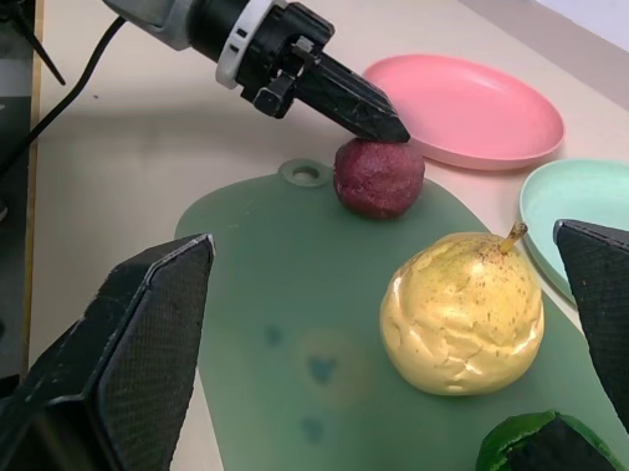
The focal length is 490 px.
distance between pixel (281, 443) and pixel (412, 169) (inches): 7.0
depth to pixel (96, 204) (inches): 12.4
depth of pixel (412, 169) (inches): 12.2
which farther pixel (530, 44) or pixel (281, 443): pixel (530, 44)
dist pixel (96, 204) to pixel (139, 361) (inches): 10.9
closest between pixel (139, 361) and pixel (347, 206): pixel (139, 361)
pixel (627, 378) to pixel (530, 44) dist (inches): 27.0
viewer distance to pixel (627, 378) (inches): 3.0
